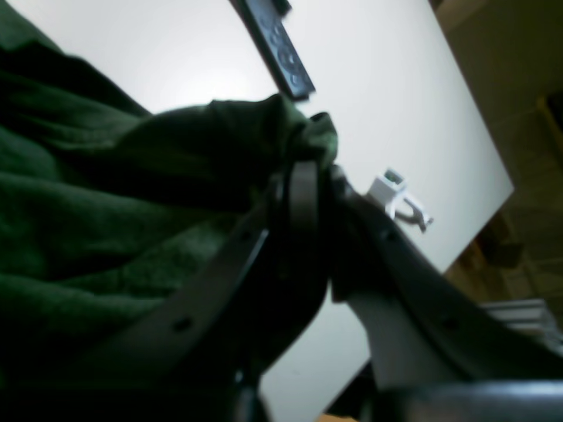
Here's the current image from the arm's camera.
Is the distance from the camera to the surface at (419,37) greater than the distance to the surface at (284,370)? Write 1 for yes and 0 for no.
1
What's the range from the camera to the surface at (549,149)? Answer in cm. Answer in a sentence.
The surface at (549,149) has a depth from the camera of 130.0 cm.
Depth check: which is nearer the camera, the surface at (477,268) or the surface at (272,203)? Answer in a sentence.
Of the surface at (477,268) and the surface at (272,203), the shallower in depth is the surface at (272,203).
